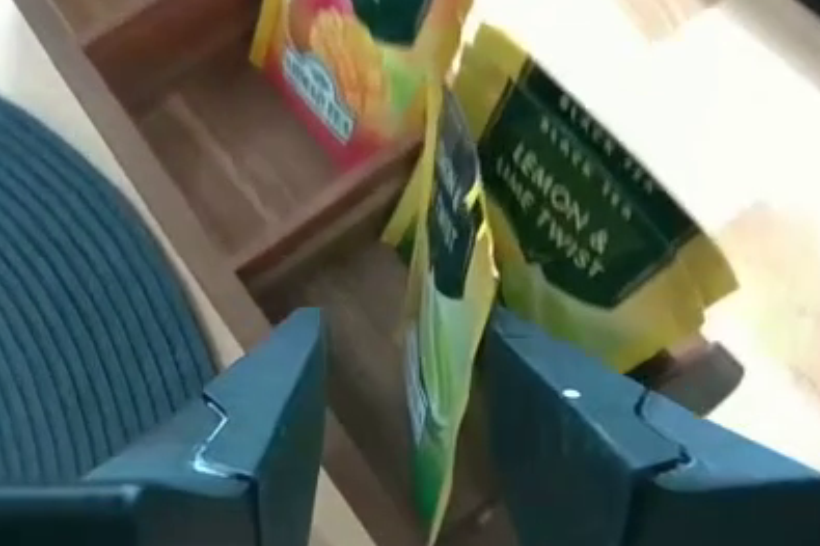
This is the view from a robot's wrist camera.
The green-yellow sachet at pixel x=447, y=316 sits 9 mm from the gripper's fingertips.
